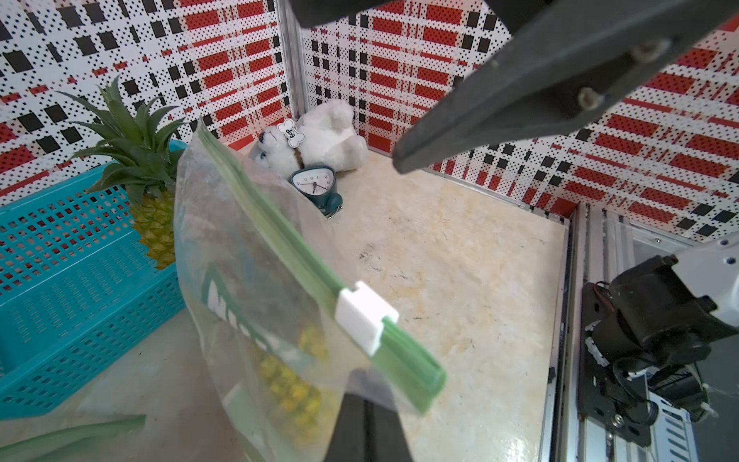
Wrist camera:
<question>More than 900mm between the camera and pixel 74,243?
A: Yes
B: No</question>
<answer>B</answer>
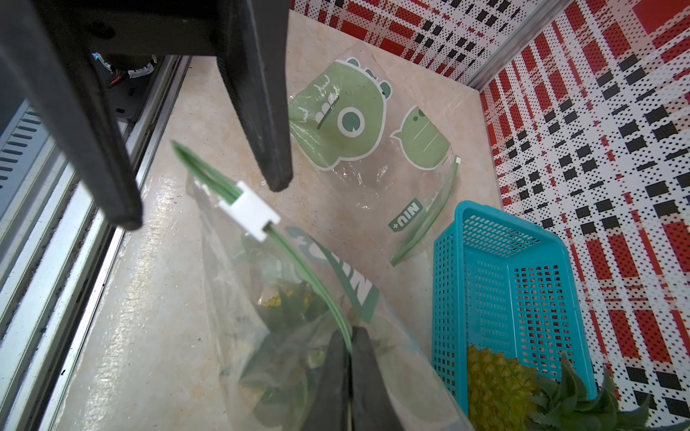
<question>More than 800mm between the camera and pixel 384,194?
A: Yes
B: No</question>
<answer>B</answer>
